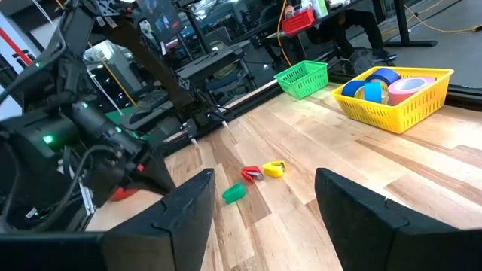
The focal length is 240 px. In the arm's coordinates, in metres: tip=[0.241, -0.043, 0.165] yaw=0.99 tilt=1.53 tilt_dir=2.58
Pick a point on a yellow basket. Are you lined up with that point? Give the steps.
Yellow basket: at (394, 119)
Where the gripper would land if it went straight down: below the image
Offset right in the image ~ 0.157 m
Offset up in the image ~ 0.240 m
Image right, in the arm's axes = (cos(yaw), sin(yaw)) = (cos(0.99), sin(0.99)) = (0.549, 0.836)
Image up, in the arm's axes = (-sin(yaw), cos(yaw)) = (-0.836, 0.549)
Move = offset right * image right + offset up * image up = 0.157 * (0.549, 0.836) + 0.240 * (-0.836, 0.549) = (-0.114, 0.263) m
Goal = tip + move = (0.241, -0.043) + (-0.114, 0.263) = (0.127, 0.220) m
Length of the move = sqrt((-0.114)**2 + 0.263**2) = 0.287 m
Lined up (within 0.02 m)? 0.287 >= 0.02, so no
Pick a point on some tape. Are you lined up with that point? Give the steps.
Tape: at (409, 85)
Where the gripper would land if it went straight down: below the image
Offset right in the image ~ 0.210 m
Offset up in the image ~ 0.284 m
Image right, in the arm's axes = (cos(yaw), sin(yaw)) = (cos(0.99), sin(0.99)) = (0.549, 0.836)
Image up, in the arm's axes = (-sin(yaw), cos(yaw)) = (-0.836, 0.549)
Move = offset right * image right + offset up * image up = 0.210 * (0.549, 0.836) + 0.284 * (-0.836, 0.549) = (-0.122, 0.331) m
Goal = tip + move = (0.241, -0.043) + (-0.122, 0.331) = (0.119, 0.288) m
Length of the move = sqrt((-0.122)**2 + 0.331**2) = 0.353 m
Lined up (within 0.02 m)? 0.353 >= 0.02, so no
